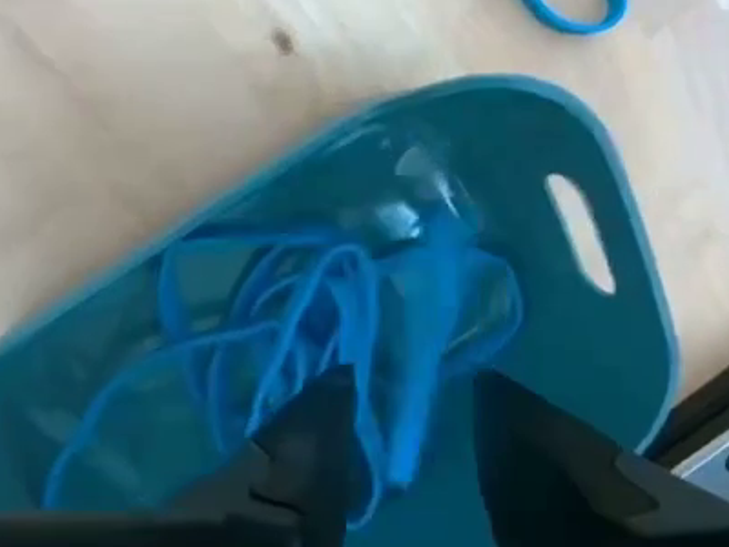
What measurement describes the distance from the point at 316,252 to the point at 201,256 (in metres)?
0.029

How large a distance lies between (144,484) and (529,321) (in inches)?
4.83

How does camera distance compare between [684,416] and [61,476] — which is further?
[684,416]

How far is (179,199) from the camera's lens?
0.488ft

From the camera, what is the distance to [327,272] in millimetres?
157

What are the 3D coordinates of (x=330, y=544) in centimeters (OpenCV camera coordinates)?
(-0.4, 3.4, 7.4)

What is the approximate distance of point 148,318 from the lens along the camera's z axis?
15.4 centimetres

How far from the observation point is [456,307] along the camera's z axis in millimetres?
169

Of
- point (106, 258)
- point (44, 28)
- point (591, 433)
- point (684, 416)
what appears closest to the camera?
point (591, 433)

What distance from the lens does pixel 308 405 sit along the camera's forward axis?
3.34 inches

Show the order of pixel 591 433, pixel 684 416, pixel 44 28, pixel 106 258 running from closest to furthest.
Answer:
pixel 591 433 → pixel 44 28 → pixel 106 258 → pixel 684 416

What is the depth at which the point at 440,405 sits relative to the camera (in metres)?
0.179

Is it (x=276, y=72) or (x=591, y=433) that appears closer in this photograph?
(x=591, y=433)

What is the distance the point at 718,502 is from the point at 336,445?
4.3cm

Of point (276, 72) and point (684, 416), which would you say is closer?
point (276, 72)

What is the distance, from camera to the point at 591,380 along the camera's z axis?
151mm

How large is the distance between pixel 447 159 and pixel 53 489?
0.137m

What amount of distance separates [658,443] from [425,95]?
0.598 ft

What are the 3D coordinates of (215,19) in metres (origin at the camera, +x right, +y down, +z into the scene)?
(-0.034, -0.058, 0.136)

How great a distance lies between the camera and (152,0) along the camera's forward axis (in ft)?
0.430

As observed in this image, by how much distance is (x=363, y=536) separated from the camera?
160mm

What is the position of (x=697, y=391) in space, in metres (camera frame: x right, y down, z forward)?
(0.128, 0.045, 0.226)

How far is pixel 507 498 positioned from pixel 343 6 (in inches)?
4.51
